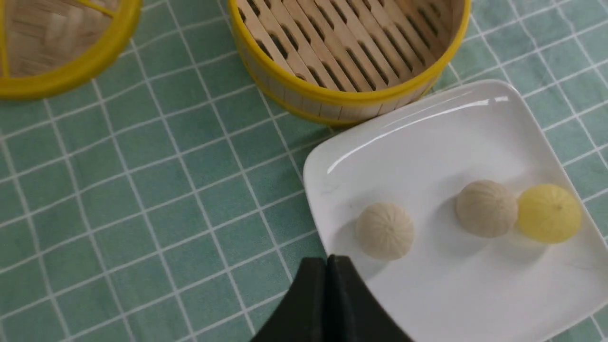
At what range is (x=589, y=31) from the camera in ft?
1.534

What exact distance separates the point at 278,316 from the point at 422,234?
332mm

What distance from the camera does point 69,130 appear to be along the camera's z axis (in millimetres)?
404

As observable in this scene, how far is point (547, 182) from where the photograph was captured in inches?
16.06

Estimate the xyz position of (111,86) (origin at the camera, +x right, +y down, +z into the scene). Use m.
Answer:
(-0.188, -0.087, 0.416)

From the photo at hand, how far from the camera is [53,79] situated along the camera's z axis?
0.394 metres

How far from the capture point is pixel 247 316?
376mm

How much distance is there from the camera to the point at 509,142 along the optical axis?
0.419 m

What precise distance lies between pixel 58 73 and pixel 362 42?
283mm

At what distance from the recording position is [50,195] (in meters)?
0.390

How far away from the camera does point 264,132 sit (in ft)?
1.365

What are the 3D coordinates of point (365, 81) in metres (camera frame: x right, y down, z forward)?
(0.055, -0.088, 0.401)

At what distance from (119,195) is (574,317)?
0.421m

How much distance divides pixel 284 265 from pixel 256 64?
0.592 ft

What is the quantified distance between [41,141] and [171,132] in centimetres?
11.8

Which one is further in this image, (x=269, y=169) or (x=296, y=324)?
(x=269, y=169)

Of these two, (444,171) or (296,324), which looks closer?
(296,324)

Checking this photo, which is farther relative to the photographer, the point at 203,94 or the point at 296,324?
the point at 203,94

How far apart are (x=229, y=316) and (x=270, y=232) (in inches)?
3.16

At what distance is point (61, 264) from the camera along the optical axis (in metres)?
0.377

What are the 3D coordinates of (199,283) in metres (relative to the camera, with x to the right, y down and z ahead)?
(-0.094, 0.095, 0.380)
